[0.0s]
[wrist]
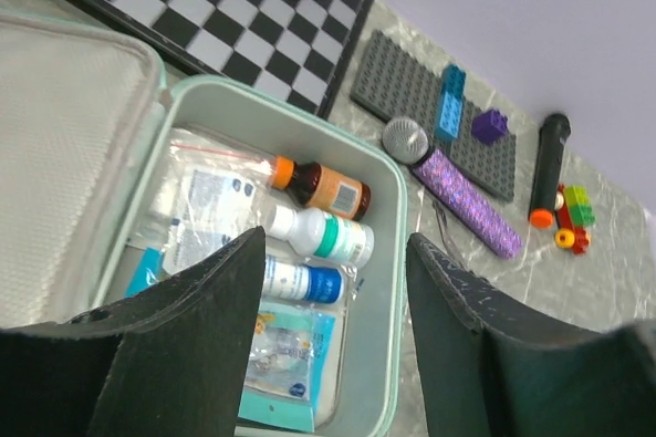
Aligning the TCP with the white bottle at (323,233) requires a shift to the left.
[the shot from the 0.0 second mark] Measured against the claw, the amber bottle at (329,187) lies left.
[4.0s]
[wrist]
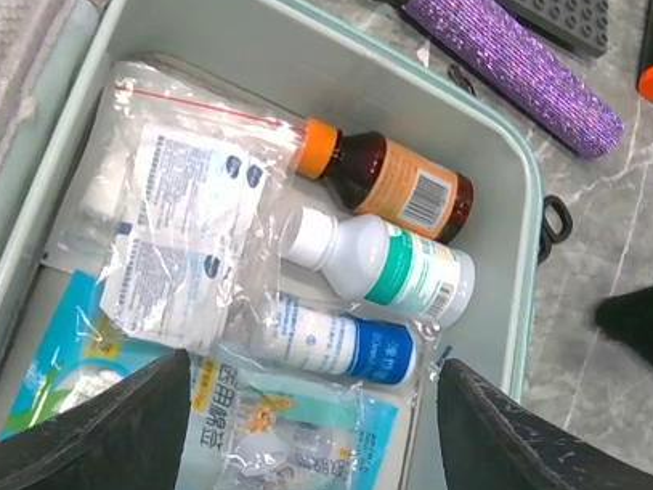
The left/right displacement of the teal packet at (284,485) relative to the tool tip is 18 mm to the left.
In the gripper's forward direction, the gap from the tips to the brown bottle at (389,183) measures 172 mm.
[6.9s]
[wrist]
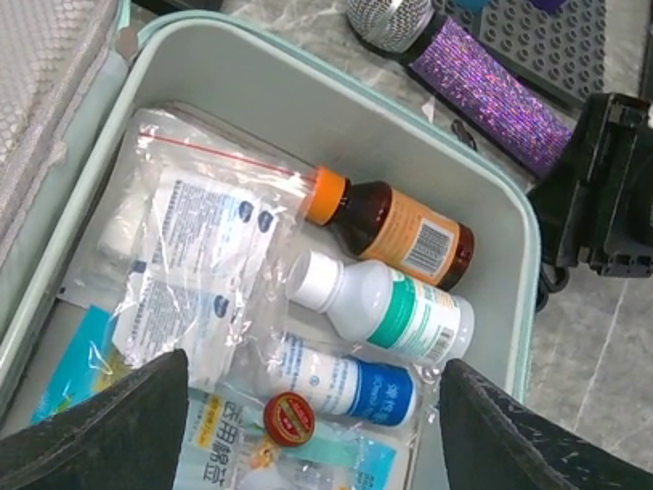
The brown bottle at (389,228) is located 201 mm from the end effector's fingertips.
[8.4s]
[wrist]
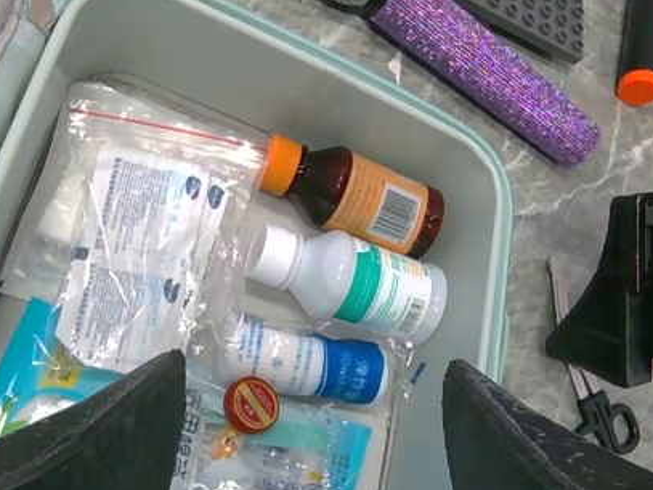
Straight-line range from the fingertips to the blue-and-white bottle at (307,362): 151 mm.
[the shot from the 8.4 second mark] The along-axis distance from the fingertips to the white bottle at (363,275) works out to 123 mm.
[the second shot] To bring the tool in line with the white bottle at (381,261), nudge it right.
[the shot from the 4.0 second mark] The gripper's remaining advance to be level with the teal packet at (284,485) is 31 mm.
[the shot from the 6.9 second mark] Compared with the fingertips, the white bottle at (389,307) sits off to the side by 31 mm to the right.
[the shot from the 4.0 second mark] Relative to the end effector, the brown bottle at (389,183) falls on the right.
